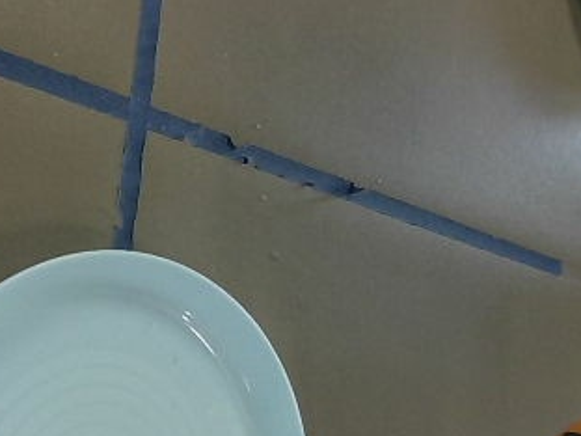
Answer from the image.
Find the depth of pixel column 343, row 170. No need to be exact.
17 inches
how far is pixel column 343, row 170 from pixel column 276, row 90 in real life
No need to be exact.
2 inches
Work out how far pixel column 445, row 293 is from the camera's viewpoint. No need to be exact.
19 inches
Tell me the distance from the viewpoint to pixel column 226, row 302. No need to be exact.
14 inches
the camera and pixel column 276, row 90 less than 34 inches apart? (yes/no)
yes
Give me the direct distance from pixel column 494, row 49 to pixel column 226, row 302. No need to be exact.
11 inches
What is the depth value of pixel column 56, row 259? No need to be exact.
12 inches
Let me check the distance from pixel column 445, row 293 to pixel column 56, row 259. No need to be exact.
10 inches
